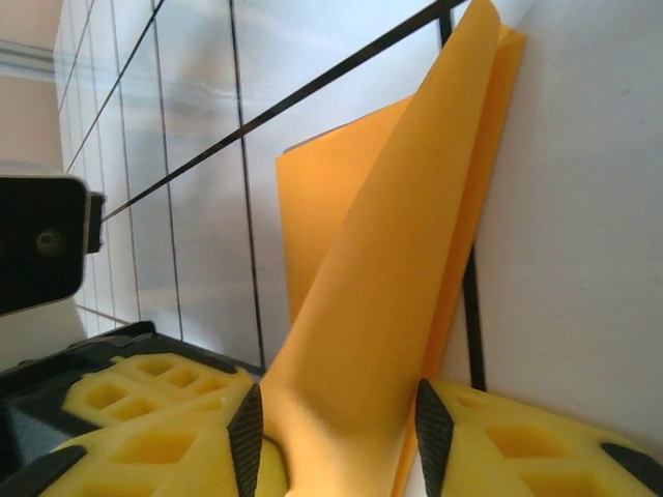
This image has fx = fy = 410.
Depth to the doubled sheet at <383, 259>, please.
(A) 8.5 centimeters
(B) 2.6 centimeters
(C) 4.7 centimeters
(A)
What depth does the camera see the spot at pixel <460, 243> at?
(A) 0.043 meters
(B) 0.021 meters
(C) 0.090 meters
(C)
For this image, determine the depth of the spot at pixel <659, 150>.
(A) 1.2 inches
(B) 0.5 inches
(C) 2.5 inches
(C)
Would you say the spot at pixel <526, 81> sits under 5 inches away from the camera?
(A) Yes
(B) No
(A)
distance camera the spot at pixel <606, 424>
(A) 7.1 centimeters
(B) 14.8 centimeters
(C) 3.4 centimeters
(A)
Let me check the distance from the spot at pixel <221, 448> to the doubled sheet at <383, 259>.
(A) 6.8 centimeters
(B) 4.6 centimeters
(B)
